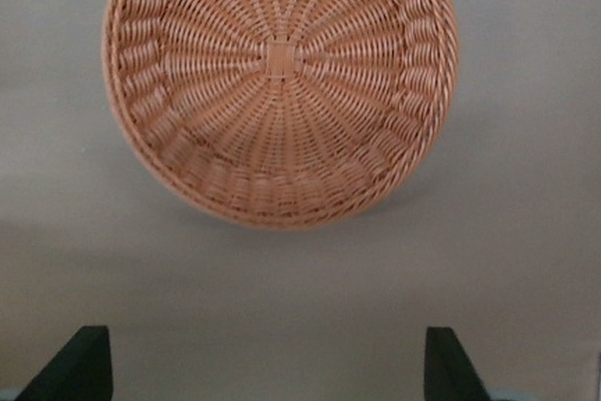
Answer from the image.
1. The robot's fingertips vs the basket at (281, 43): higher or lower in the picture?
lower
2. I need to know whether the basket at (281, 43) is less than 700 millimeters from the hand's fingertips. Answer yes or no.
yes
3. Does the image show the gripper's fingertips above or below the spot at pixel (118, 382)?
above
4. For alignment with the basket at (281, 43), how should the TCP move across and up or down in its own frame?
left by 13 millimeters, up by 104 millimeters
